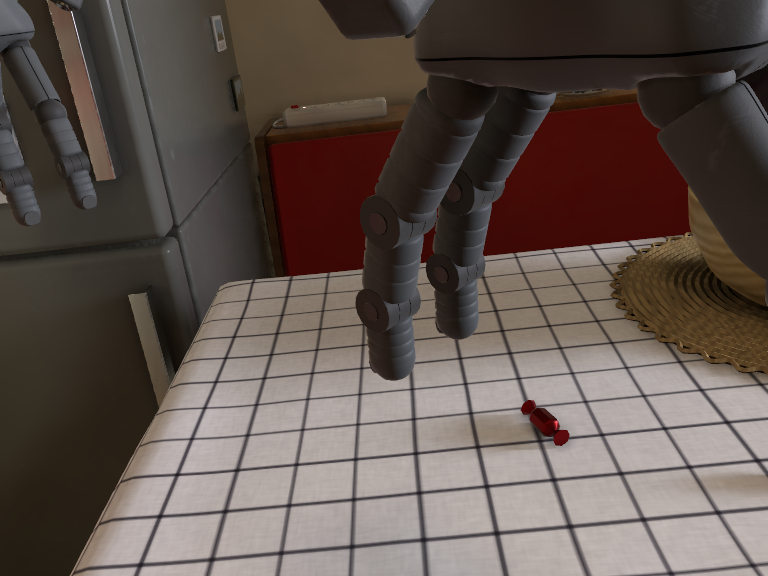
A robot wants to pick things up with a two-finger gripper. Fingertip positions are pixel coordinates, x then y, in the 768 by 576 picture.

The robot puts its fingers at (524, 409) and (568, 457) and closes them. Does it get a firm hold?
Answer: No

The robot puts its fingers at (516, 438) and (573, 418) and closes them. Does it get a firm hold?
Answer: Yes

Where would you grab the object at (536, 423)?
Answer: [[527, 438], [568, 424]]

